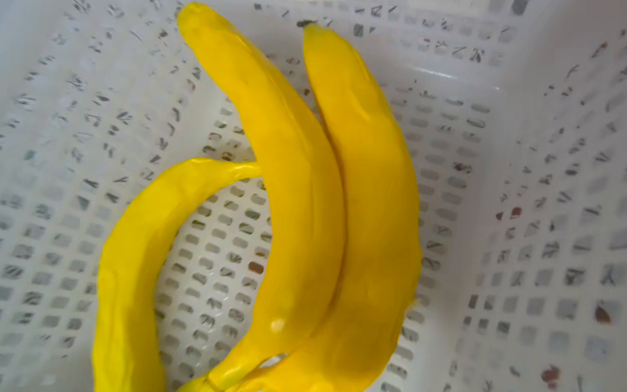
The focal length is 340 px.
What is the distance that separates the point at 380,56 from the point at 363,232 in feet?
0.437

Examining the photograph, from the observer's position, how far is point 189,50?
234 millimetres

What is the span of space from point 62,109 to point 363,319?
177 millimetres

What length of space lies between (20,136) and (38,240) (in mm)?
48

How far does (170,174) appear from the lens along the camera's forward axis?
0.205 meters

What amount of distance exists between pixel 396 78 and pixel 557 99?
3.82 inches

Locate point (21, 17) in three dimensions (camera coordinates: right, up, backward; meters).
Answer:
(-0.129, 0.073, -0.156)

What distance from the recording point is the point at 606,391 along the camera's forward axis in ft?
0.284

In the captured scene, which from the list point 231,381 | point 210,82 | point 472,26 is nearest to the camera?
point 231,381

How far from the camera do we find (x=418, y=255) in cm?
16.4

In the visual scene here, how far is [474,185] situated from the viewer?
202mm

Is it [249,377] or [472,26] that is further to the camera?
[472,26]

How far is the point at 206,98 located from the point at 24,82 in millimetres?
107

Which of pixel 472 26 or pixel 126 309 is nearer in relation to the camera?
pixel 126 309

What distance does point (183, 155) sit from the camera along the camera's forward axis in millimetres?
239

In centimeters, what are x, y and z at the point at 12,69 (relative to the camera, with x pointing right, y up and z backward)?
(-13.3, 5.1, -15.4)

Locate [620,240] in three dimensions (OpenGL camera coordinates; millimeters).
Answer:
(92, -13, -101)

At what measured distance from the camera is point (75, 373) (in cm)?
19.4

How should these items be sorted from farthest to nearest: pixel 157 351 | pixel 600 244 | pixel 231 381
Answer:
pixel 157 351
pixel 231 381
pixel 600 244

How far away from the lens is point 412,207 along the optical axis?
6.59 inches

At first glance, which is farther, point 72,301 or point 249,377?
point 72,301

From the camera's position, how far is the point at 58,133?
172 mm

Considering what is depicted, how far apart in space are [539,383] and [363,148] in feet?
0.374
